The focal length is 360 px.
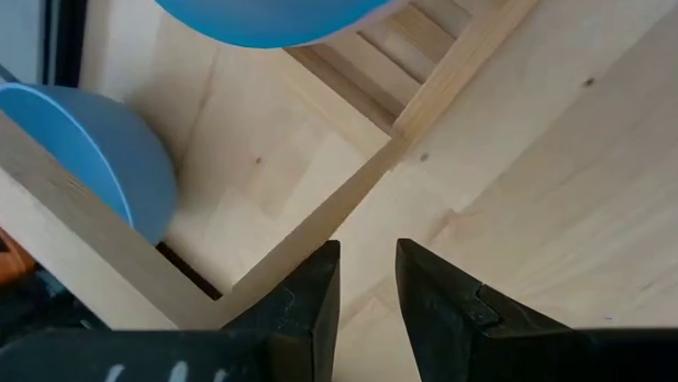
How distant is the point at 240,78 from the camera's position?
23.5 centimetres

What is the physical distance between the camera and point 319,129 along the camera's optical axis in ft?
0.738

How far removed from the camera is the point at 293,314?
6.2cm

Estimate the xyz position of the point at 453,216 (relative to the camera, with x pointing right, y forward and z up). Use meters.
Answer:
(0.068, 0.211, -0.015)

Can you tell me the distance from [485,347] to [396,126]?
0.157m

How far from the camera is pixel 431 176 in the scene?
0.681 feet

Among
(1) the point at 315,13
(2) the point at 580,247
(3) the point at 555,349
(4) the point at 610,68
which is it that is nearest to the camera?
(3) the point at 555,349

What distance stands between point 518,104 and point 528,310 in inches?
5.61

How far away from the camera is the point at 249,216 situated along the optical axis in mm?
276

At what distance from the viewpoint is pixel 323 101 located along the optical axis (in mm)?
210

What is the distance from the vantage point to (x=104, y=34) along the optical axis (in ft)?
0.879

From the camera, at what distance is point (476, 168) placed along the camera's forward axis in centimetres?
19.6

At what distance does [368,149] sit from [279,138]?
0.066 metres

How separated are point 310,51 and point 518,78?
112mm

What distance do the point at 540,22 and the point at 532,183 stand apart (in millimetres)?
78

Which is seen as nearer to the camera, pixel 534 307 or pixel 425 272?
pixel 425 272

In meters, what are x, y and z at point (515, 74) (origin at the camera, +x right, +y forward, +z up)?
(0.086, 0.173, 0.057)

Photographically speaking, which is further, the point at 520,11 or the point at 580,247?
the point at 580,247

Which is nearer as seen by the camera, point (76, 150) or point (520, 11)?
point (520, 11)

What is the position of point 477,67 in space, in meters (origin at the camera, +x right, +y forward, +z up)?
(0.068, 0.175, 0.061)

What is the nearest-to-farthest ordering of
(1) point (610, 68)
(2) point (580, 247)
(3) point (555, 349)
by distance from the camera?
(3) point (555, 349), (1) point (610, 68), (2) point (580, 247)

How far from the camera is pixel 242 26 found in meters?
0.138

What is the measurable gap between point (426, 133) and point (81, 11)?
0.869ft
